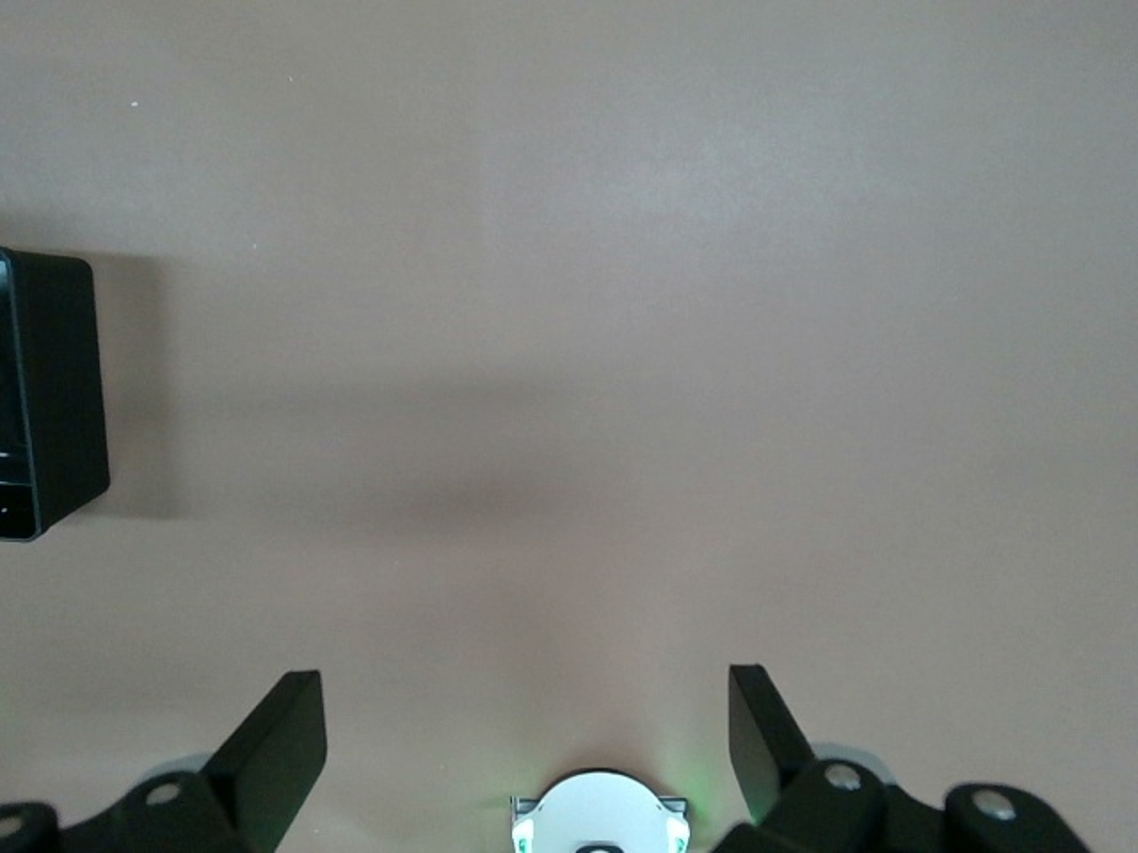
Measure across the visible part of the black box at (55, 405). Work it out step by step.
True size ≈ 21.7 cm
Edge pixels: (55, 256), (55, 521)
Apparent size = 521 - 256 = 265 px
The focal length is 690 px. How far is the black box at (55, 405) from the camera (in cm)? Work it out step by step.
Distance from the camera = focal length · true size / apparent size = 690 · 21.7 / 265 = 56.5 cm
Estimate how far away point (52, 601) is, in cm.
69.6
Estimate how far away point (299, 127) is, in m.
0.581
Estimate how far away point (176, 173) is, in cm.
59.2
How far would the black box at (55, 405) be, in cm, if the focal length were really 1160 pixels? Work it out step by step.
Distance from the camera = focal length · true size / apparent size = 1160 · 21.7 / 265 = 95.0 cm
